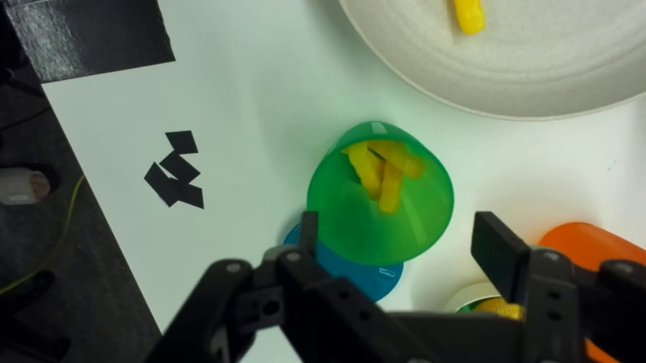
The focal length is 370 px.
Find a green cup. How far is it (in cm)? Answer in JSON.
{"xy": [373, 237], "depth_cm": 23.3}
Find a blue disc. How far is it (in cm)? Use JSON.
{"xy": [375, 279], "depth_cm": 31.1}
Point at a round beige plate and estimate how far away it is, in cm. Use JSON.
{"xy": [550, 66], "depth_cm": 22.7}
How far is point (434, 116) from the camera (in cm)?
25.6
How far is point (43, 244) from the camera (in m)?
1.305
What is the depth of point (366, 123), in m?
0.247
